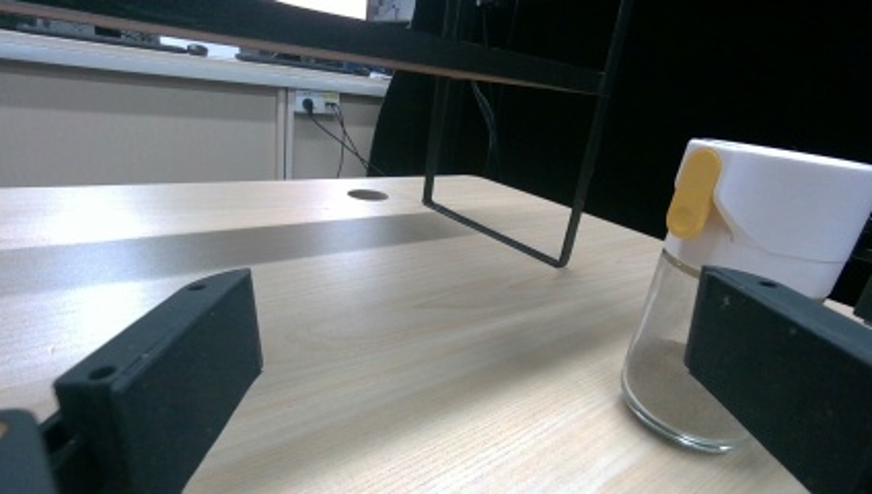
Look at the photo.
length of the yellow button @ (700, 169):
38 mm.
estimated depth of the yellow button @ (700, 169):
179 mm.
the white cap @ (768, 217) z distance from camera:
171 mm.
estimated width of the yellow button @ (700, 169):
15 mm.
